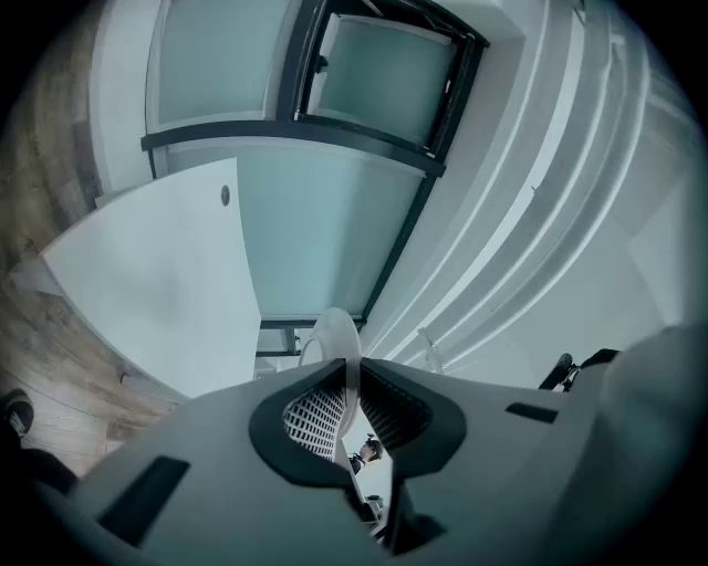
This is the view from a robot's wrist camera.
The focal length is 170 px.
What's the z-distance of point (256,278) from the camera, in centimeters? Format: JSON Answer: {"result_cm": 123.2}
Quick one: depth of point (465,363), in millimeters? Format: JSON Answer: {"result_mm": 1095}
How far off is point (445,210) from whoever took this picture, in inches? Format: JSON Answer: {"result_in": 32.7}
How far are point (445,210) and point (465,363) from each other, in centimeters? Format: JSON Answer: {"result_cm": 113.5}
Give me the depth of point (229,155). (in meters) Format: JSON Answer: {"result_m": 0.605}
